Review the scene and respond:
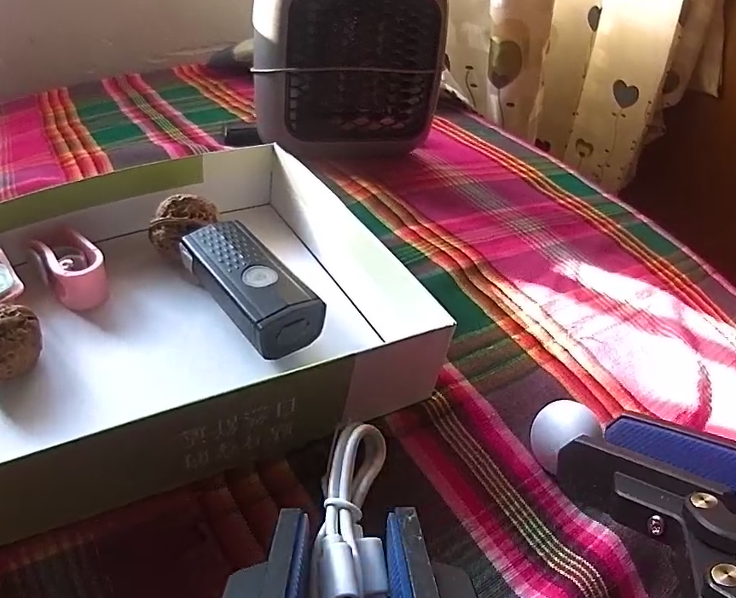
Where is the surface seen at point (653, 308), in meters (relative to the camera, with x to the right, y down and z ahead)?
(0.158, 0.000, 0.261)

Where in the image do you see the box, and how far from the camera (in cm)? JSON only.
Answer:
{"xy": [262, 434], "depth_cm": 14.2}

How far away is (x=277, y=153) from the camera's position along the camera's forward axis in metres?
0.25

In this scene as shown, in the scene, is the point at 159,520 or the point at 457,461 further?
the point at 457,461

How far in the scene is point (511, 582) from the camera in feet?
0.43

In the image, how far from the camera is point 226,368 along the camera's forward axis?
0.18 metres

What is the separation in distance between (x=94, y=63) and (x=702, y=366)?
59.5 cm

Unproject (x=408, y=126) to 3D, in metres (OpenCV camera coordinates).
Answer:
(0.026, -0.112, 0.326)

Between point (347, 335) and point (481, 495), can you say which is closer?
point (481, 495)

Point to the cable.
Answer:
[343, 532]

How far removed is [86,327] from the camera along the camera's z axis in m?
0.18

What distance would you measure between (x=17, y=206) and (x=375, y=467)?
19.0cm

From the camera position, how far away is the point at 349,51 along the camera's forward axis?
0.935 ft

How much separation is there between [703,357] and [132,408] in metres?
0.27

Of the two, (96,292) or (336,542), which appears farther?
(96,292)

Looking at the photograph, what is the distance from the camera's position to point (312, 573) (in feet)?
0.34

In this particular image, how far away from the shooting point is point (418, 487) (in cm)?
15.4

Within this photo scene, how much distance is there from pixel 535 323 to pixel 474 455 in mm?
84

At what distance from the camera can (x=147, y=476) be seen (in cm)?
12.7
